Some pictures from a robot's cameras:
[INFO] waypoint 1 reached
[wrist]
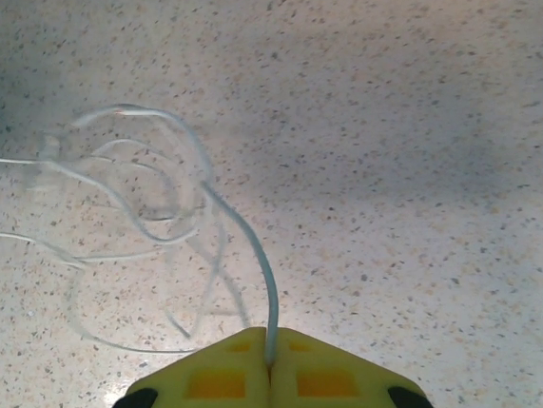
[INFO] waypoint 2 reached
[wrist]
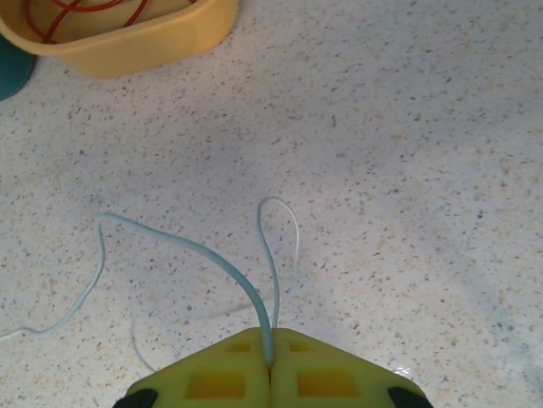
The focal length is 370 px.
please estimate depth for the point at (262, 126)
0.274 m
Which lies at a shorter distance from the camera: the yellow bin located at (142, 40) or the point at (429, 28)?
the yellow bin located at (142, 40)
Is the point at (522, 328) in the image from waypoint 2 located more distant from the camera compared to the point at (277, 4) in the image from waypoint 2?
no
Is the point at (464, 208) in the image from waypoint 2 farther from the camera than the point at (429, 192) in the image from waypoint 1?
yes
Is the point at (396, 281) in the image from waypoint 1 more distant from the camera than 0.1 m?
yes
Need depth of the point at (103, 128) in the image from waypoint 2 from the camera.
0.283 m
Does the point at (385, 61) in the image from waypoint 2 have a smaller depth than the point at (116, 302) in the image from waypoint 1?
no
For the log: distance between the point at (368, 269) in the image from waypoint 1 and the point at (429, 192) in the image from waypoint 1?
0.056 m
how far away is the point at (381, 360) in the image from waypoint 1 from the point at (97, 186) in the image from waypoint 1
0.207 m
